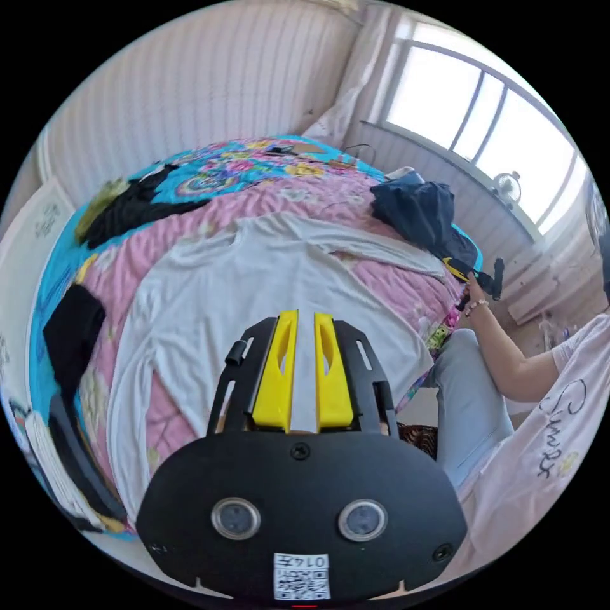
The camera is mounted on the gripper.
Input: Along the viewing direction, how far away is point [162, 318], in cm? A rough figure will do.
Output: about 41 centimeters
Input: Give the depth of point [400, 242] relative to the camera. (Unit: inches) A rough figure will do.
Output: about 28 inches
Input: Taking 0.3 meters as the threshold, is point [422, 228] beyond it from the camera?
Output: yes
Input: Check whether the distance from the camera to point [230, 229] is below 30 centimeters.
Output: no
